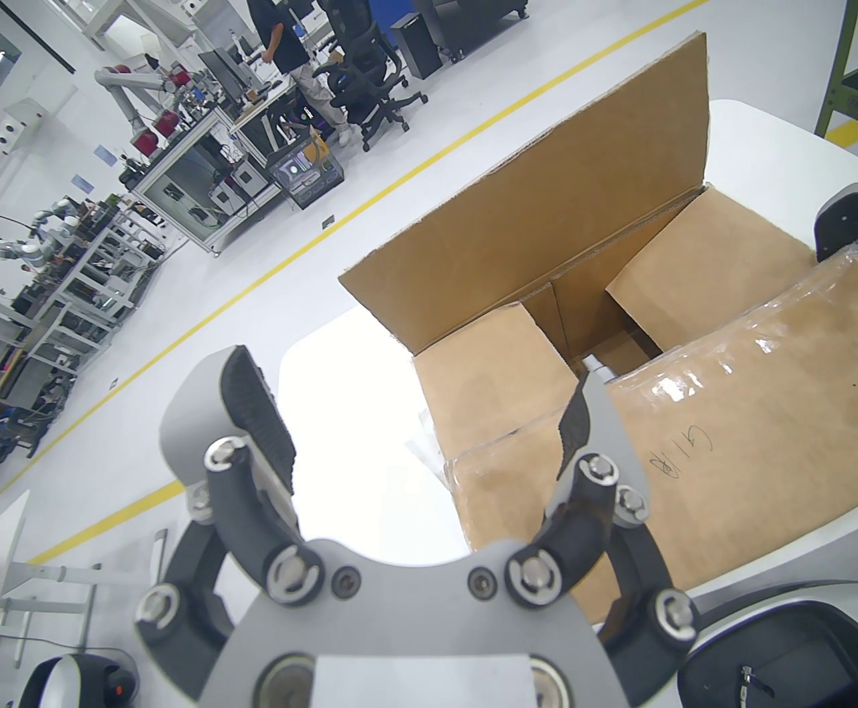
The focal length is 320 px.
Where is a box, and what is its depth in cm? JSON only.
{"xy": [600, 227], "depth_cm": 27.1}
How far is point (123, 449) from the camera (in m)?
2.238
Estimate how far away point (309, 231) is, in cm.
250.9
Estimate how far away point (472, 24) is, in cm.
273.1
